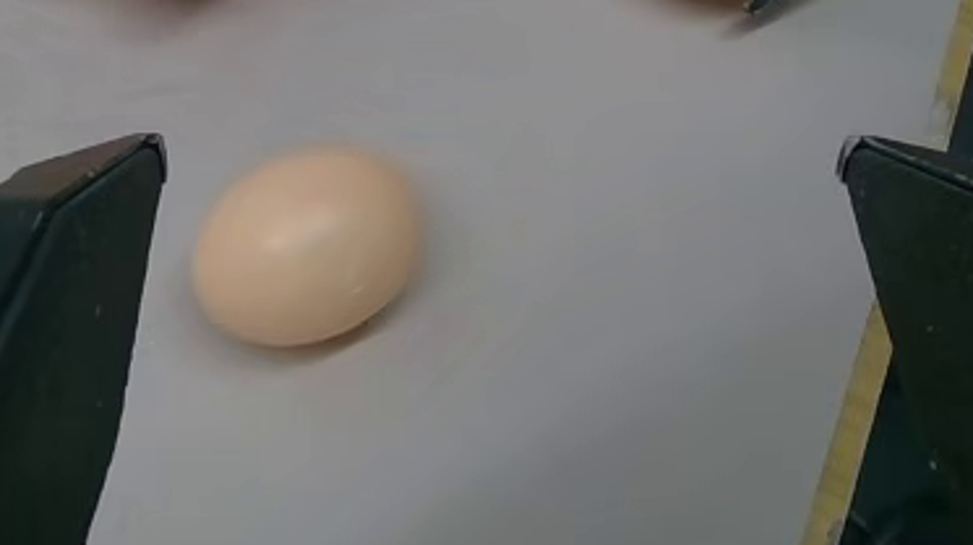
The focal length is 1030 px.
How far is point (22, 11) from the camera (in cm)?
26.3
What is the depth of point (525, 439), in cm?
20.5
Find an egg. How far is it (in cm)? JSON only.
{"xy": [311, 243], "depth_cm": 19.8}
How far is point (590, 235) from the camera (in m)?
0.236
